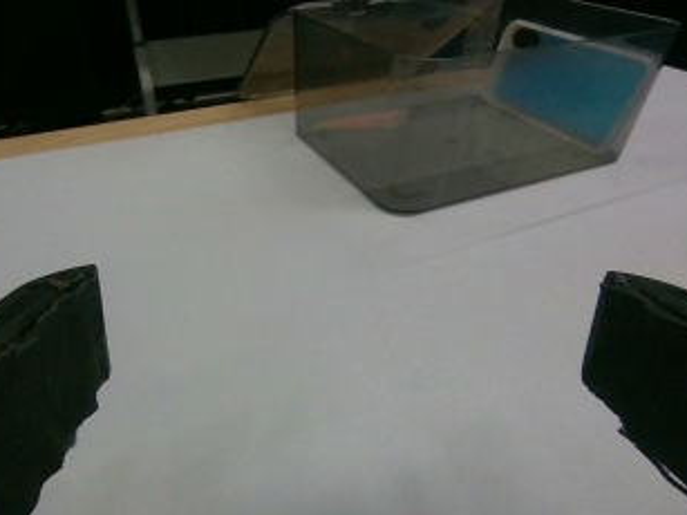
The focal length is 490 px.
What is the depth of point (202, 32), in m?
1.642
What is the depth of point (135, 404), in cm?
20.4
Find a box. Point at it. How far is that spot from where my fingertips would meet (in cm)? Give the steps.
Where the fingertips would meet: pixel (341, 301), depth ≈ 11.4 cm
Box: pixel (468, 97), depth ≈ 28.0 cm
Forward = object depth - fingertip depth = 28.0 - 11.4 = 16.6 cm
Right of the fingertips ≈ 8.8 cm
Down from the fingertips ≈ -10.7 cm
Distance = sqrt(forward^2 + right^2 + down^2) = sqrt(16.6^2 + 8.8^2 + (-10.7)^2) = 21.6 cm
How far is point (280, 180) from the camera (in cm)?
35.9
